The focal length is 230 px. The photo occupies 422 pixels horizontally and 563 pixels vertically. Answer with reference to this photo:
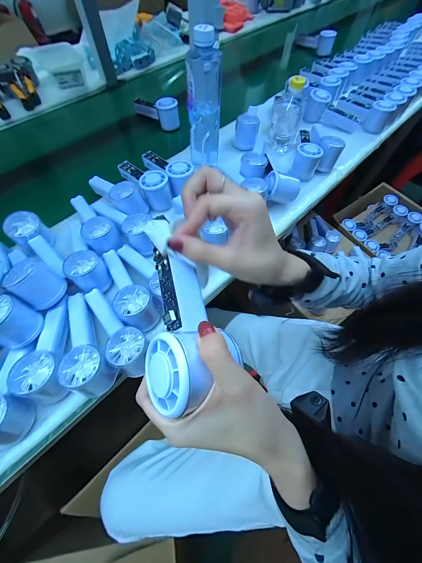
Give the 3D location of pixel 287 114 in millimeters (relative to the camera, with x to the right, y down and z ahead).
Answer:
(184, -399, 548)

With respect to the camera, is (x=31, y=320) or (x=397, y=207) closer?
(x=31, y=320)

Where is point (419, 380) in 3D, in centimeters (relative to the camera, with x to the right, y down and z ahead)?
(18.3, 8.7, 20.1)

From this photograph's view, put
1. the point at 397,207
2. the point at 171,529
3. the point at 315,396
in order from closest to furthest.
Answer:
1. the point at 315,396
2. the point at 171,529
3. the point at 397,207

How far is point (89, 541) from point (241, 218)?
799mm

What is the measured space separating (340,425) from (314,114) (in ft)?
2.40

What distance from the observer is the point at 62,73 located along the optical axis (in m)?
0.64

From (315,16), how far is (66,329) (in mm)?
1700

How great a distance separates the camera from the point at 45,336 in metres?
0.33

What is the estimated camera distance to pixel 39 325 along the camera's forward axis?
33.0cm

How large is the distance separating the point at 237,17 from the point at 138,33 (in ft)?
1.52

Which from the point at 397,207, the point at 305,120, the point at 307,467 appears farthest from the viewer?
the point at 397,207

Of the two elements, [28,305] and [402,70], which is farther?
[402,70]

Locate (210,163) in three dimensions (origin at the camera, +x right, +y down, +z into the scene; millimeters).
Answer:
(0, -289, 561)

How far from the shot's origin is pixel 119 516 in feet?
1.30

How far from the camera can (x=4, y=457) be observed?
0.963ft

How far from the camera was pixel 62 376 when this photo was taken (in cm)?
28.8

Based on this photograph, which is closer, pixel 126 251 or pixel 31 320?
pixel 31 320

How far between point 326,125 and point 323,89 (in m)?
0.09

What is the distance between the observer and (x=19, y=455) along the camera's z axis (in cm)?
29.6

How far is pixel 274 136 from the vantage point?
0.56m

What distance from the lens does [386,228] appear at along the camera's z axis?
984 millimetres

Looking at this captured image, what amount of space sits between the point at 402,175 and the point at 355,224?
555 millimetres
